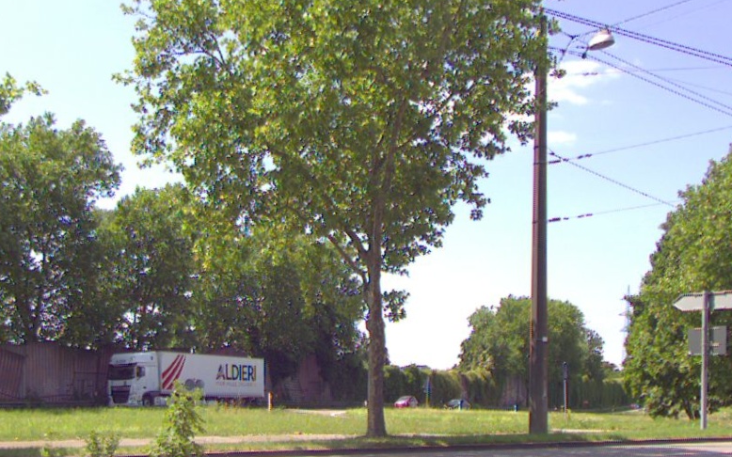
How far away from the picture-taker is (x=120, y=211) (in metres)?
66.0

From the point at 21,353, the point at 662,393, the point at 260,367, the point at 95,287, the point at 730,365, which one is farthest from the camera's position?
the point at 260,367

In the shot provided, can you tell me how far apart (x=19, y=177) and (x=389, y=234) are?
37183 mm

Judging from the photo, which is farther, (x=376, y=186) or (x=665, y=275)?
(x=665, y=275)

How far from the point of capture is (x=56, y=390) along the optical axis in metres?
59.3

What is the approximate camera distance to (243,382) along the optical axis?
71636mm

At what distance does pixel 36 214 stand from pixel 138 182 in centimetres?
1082

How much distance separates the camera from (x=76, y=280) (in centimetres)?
5952

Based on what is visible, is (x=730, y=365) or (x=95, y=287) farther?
(x=95, y=287)

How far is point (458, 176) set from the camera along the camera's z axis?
86.2ft

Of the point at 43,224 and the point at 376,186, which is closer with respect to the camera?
the point at 376,186

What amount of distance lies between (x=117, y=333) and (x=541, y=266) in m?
42.6

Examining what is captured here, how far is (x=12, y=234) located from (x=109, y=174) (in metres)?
9.90

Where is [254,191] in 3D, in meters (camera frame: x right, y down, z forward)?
(-3.06, -0.99, 25.38)

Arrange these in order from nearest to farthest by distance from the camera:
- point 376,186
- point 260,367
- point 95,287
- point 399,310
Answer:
1. point 376,186
2. point 399,310
3. point 95,287
4. point 260,367

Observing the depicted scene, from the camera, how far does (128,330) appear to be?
215 ft

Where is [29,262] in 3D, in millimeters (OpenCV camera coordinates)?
(-23048, 2060, 61369)

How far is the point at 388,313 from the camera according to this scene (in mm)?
24995

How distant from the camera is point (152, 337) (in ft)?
217

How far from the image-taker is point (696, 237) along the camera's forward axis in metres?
51.5

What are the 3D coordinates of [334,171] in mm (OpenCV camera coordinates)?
(-801, -1261, 22423)

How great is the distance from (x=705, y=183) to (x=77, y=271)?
37298 mm

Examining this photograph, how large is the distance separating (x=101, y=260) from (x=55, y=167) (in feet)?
24.1
